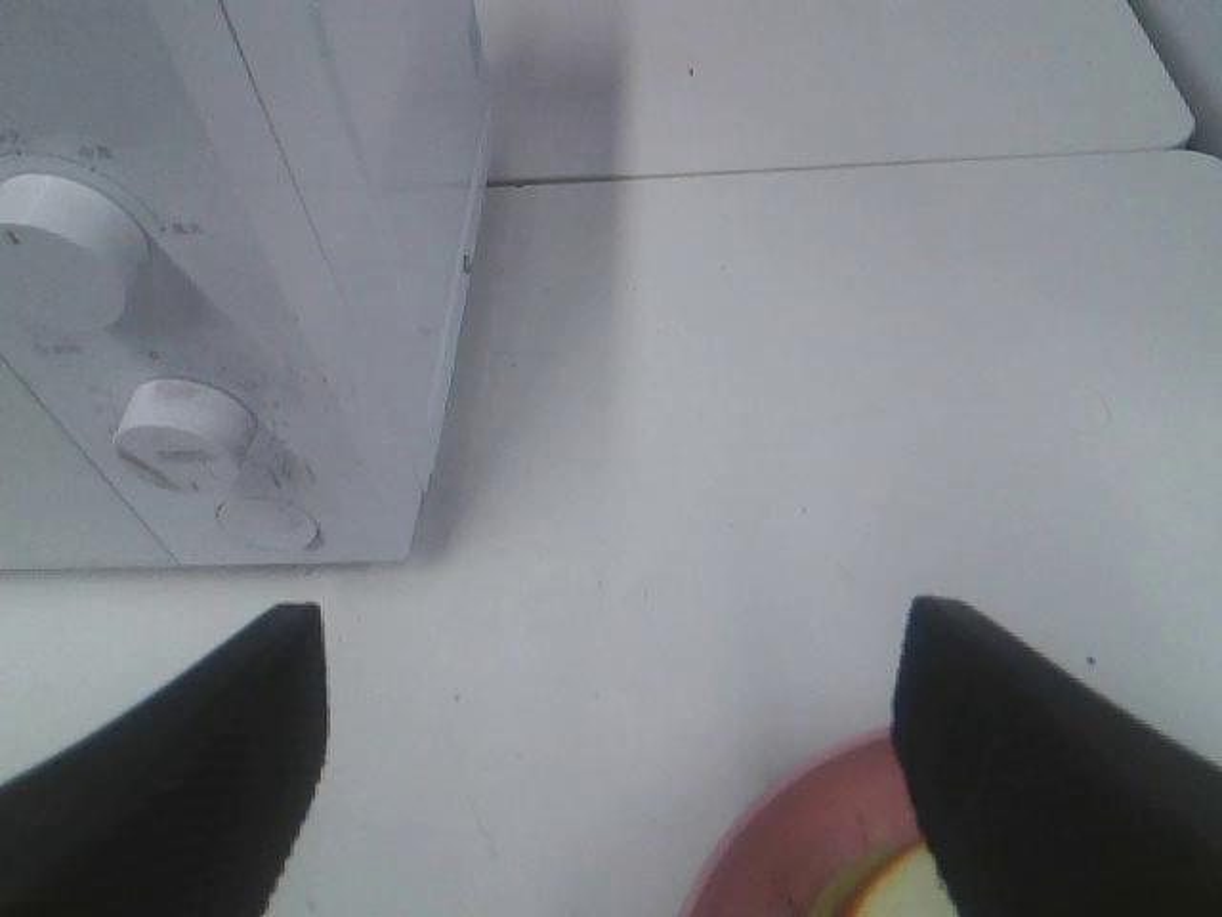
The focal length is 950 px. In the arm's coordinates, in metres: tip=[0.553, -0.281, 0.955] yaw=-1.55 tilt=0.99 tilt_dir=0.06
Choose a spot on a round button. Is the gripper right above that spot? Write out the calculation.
Round button: pixel (268, 522)
Where the gripper would land: below the image
Error right in the image ≈ -0.133 m
Error up in the image ≈ 0.132 m
Image right, in the arm's axes = (cos(yaw), sin(yaw)) = (cos(-1.55), sin(-1.55)) = (0.021, -1.000)
Image up, in the arm's axes = (-sin(yaw), cos(yaw)) = (1.000, 0.021)
Move = error right × image right + error up × image up = -0.133 × (0.021, -1.000) + 0.132 × (1.000, 0.021) = (0.129, 0.136) m
New position = tip + move = (0.553, -0.281) + (0.129, 0.136) = (0.682, -0.145) m
Length of the move = √(0.129² + 0.136²) = 0.187 m
Lined up (within 0.02 m)? 0.187 ≥ 0.02, so no
